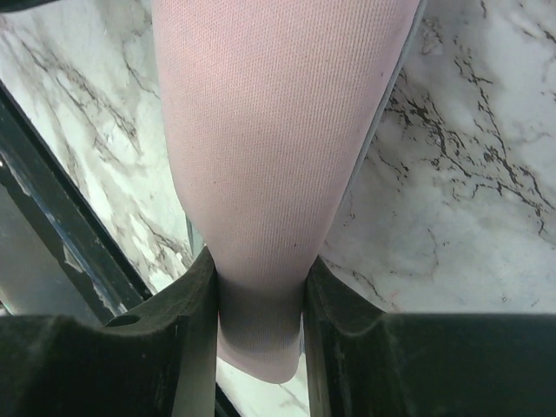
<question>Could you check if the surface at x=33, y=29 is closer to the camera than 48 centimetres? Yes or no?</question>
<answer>Yes.</answer>
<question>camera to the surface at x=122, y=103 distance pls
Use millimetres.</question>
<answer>Around 210 millimetres.</answer>
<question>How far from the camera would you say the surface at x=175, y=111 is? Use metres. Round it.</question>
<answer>Around 0.09 metres.</answer>
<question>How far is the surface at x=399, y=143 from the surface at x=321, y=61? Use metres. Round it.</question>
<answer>Around 0.07 metres.</answer>
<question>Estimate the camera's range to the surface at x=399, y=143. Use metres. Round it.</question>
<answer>Around 0.13 metres.</answer>
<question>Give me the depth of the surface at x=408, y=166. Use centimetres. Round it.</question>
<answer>Around 13 centimetres.</answer>
